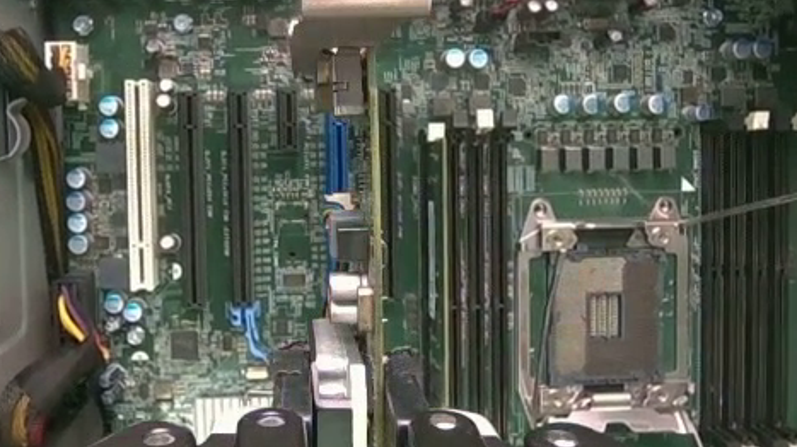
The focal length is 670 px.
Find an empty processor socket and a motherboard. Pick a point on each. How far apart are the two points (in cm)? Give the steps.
Empty processor socket: at (608, 323), depth ≈ 29.1 cm
Motherboard: at (272, 197), depth ≈ 28.6 cm
Gap in the image plane ≈ 15.6 cm
Depth gap = 29.1 − 28.6 = 0.5 cm
Distance = √(gap in the image plane² + depth gap²) = √(15.6² + 0.5²) = 15.6 cm
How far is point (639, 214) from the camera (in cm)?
29.1
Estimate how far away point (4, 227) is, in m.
0.241
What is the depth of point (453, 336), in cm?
28.6
